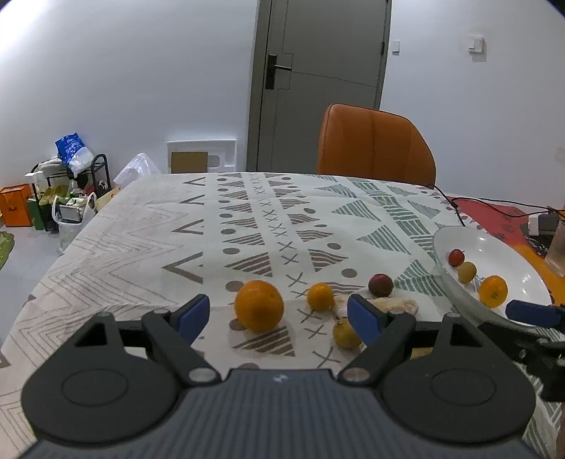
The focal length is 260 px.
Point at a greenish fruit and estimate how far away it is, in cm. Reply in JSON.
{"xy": [467, 272], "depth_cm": 26.0}
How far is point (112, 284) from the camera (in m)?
0.222
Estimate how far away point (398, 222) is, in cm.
39.5
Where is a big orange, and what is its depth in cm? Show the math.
Position in the image: (259, 305)
Endpoints: (249, 330), (269, 282)
Apparent size = √((269 - 249)² + (330 - 282)²) = 52 px
Actual size ≈ 4.1 cm
Depth = focal length · actual size / apparent size = 260 · 4.1 / 52 = 20.5 cm
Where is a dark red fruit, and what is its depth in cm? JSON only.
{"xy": [380, 284], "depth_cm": 24.4}
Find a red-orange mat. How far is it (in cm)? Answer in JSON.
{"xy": [501, 218], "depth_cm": 51.2}
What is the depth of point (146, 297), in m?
0.218
